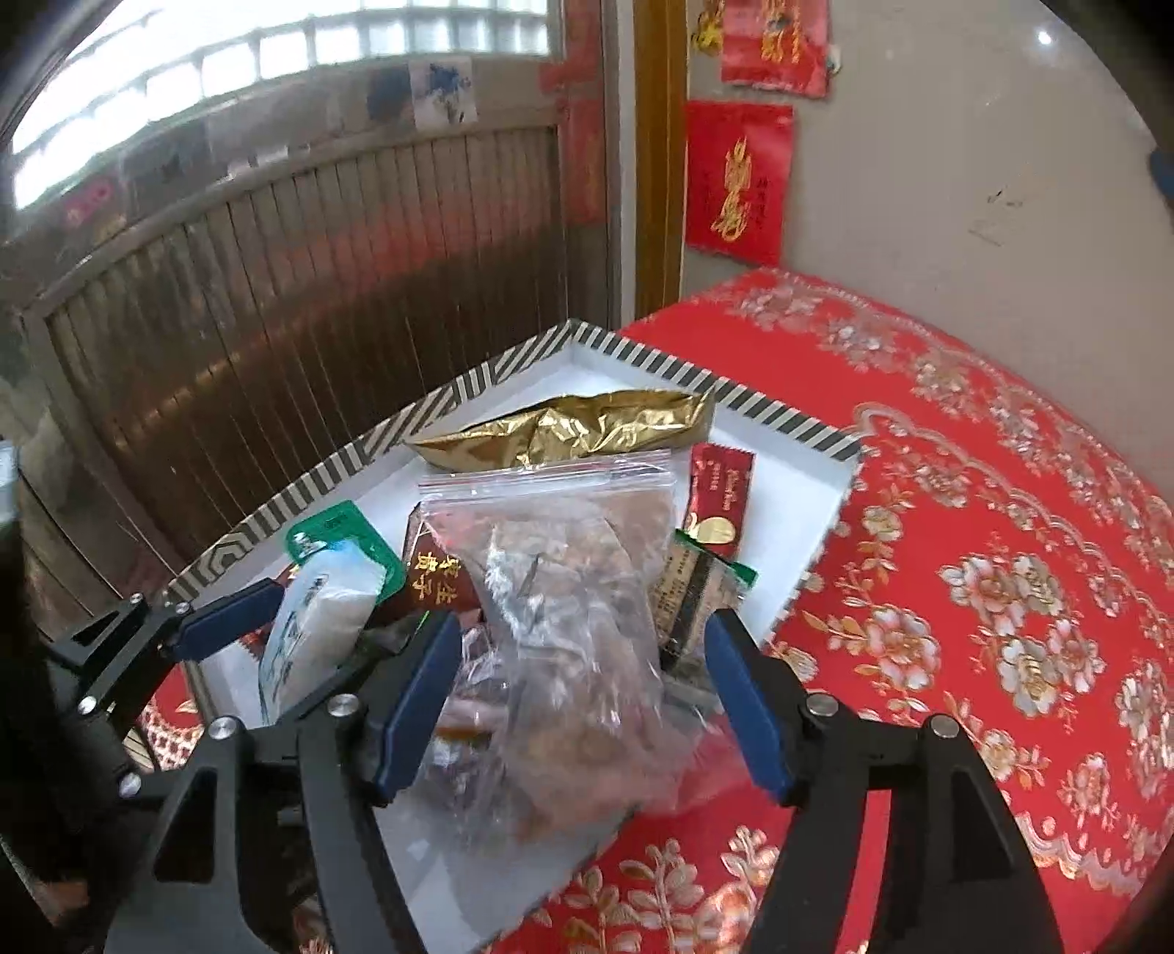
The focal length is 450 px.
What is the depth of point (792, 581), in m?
0.198
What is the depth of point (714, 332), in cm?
38.7
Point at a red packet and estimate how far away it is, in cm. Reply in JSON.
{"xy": [739, 144], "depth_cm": 47.6}
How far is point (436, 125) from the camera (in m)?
0.325
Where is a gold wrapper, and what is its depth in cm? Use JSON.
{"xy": [560, 428], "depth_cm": 24.6}
